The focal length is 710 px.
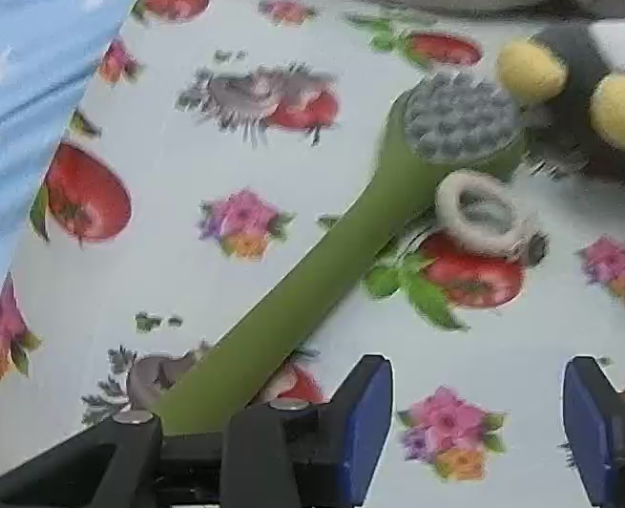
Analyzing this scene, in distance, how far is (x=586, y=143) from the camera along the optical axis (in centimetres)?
52.8

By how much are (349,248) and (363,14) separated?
0.32 meters

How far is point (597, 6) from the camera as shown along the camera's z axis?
2.156 feet

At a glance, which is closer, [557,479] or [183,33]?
[557,479]

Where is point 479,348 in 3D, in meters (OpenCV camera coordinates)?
(0.096, 0.055, 0.407)

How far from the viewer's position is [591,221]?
49.5cm

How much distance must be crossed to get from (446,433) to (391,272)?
0.378 feet

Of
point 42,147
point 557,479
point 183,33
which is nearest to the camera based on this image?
point 557,479

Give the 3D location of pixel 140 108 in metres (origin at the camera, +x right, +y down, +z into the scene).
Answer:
(-0.128, -0.102, 0.504)

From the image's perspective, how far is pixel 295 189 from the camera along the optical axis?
18.85 inches

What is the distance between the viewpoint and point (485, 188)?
18.09 inches

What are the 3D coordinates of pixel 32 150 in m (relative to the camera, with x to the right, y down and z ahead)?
(-0.193, -0.066, 0.457)

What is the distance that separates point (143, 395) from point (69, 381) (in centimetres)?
4.0

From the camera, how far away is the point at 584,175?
0.53 meters

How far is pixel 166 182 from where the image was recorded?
46.4 cm

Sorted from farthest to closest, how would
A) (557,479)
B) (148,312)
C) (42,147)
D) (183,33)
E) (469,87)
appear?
(183,33)
(469,87)
(42,147)
(148,312)
(557,479)

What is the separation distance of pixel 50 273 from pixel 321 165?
0.21 meters

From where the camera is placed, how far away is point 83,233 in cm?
40.9

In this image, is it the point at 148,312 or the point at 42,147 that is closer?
the point at 148,312

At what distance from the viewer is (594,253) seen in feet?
1.55

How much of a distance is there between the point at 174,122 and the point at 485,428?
30.0cm

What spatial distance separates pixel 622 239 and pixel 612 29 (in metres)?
0.17

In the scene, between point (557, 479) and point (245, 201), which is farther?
point (245, 201)
